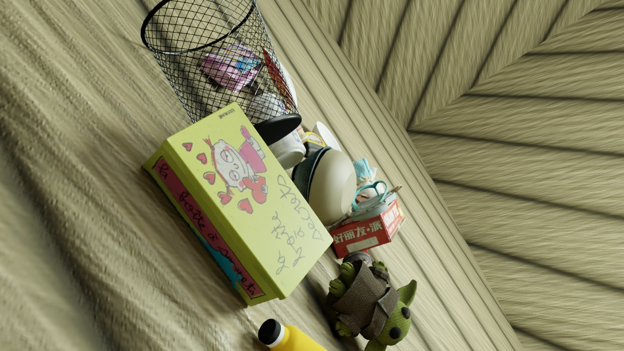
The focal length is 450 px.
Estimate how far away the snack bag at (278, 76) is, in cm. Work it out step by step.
Edge pixels: (261, 46), (295, 111)
Physical size ≈ 16.4 cm
Size in the image = sqrt((295 - 261)^2 + (111 - 46)^2) = 73 px
Distance from the camera = focal length * physical size / size in the image = 450 * 16.4 / 73 = 101.1 cm
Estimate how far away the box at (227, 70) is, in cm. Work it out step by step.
Edge pixels: (209, 53), (248, 83)
Physical size ≈ 10.1 cm
Size in the image = sqrt((248 - 209)^2 + (83 - 53)^2) = 49 px
Distance from the camera = focal length * physical size / size in the image = 450 * 10.1 / 49 = 92.8 cm
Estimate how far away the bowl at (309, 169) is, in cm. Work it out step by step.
Edge pixels: (329, 146), (306, 200)
Physical size ≈ 11.3 cm
Size in the image = sqrt((329 - 306)^2 + (200 - 146)^2) = 59 px
Distance from the camera = focal length * physical size / size in the image = 450 * 11.3 / 59 = 86.2 cm
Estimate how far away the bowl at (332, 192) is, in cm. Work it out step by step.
Edge pixels: (345, 153), (324, 225)
Physical size ≈ 14.4 cm
Size in the image = sqrt((345 - 324)^2 + (225 - 153)^2) = 75 px
Distance from the camera = focal length * physical size / size in the image = 450 * 14.4 / 75 = 86.4 cm
